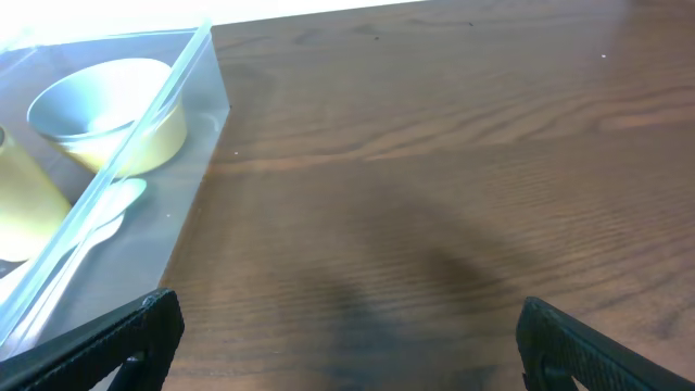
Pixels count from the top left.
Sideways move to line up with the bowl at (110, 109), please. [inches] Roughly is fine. left: 9
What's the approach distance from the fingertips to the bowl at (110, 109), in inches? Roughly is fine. 11
